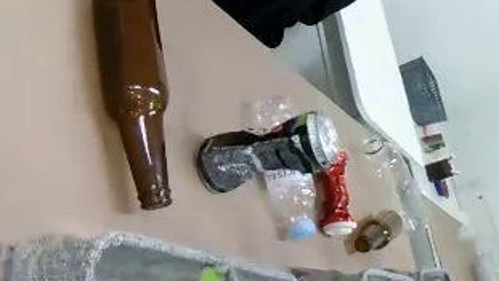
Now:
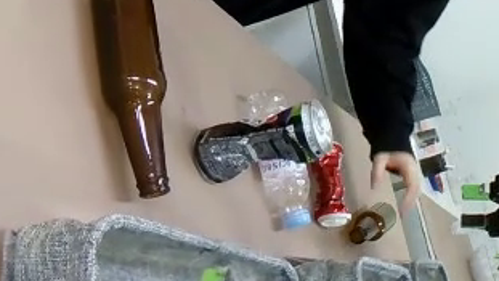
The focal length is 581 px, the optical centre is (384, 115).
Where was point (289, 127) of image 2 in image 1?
[295, 137]
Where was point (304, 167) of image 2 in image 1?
[309, 177]
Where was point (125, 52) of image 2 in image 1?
[128, 60]
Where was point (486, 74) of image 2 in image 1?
[493, 79]
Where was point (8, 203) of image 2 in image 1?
[6, 216]
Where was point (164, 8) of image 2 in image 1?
[167, 15]
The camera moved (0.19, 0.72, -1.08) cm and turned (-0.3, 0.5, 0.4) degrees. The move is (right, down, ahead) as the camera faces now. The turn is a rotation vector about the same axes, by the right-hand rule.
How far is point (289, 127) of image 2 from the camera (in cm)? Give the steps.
Same point in image 1: (295, 137)
Lens distortion: small
Corrected for the turn = (295, 137) rotated by (0.3, -0.5, -0.4) degrees = (290, 135)
Shift in y = 135 - 127 = 8 px, too small to triangulate
Depth by eye ≈ 53.0 cm
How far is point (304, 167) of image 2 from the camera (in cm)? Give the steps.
Same point in image 1: (309, 177)
Lens distortion: small
Corrected for the turn = (309, 177) rotated by (0.3, -0.5, -0.4) degrees = (304, 175)
Shift in y = 175 - 167 = 8 px, too small to triangulate
Depth by eye ≈ 82.3 cm
